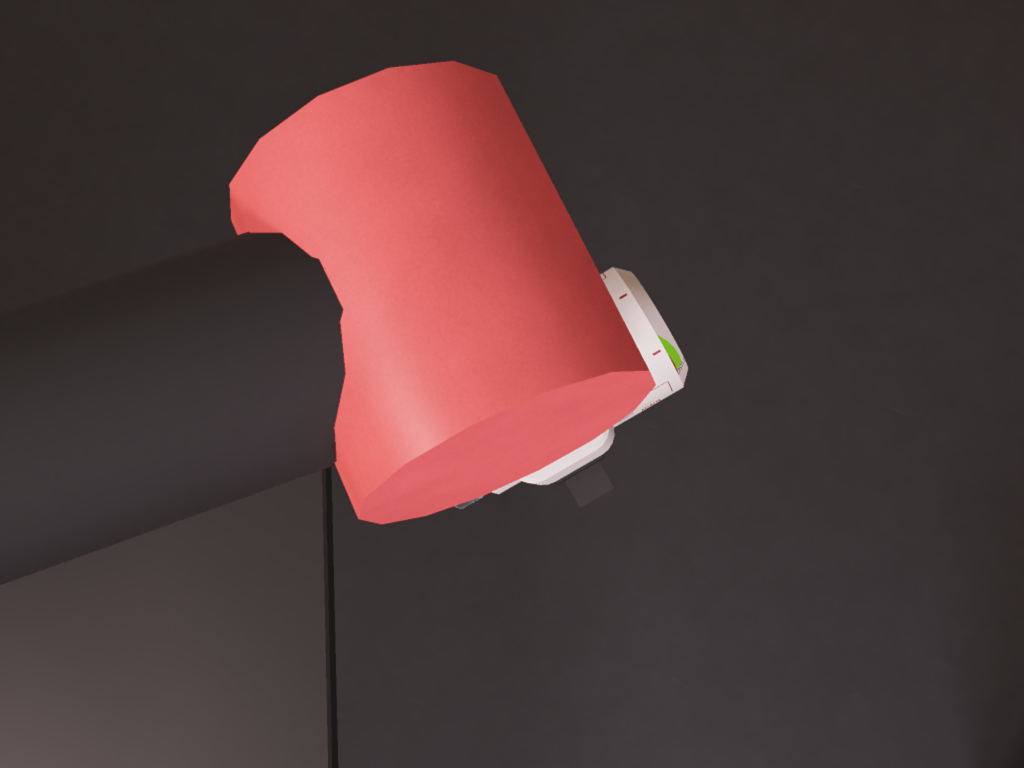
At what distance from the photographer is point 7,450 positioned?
253 millimetres

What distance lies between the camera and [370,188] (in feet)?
0.878

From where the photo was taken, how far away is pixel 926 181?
5.284 ft

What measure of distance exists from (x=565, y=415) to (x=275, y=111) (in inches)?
57.25

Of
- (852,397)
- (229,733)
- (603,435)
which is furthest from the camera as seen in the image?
(852,397)

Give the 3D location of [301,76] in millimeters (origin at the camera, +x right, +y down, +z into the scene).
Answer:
(-304, -444, 1653)

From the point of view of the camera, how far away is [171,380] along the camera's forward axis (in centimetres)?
26.0

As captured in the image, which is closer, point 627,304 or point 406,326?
point 406,326

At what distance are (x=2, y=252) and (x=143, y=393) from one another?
1461 mm

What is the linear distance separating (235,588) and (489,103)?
0.456 m

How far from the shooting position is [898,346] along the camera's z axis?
1539 mm

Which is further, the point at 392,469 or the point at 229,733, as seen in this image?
the point at 229,733

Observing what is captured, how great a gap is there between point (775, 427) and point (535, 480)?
1.131 meters

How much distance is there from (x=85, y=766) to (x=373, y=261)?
1.628 ft

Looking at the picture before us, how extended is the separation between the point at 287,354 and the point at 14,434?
0.203 ft

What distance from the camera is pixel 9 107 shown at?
163.6cm

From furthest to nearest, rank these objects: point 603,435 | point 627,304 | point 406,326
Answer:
point 627,304, point 603,435, point 406,326

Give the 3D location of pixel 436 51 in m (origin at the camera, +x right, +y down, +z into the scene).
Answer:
(-0.110, -0.484, 1.667)

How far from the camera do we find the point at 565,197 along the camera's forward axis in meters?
1.600

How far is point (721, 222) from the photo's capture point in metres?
1.590

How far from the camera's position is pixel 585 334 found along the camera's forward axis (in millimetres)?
265

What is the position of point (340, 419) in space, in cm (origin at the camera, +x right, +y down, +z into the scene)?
(-4.1, 0.8, 27.2)
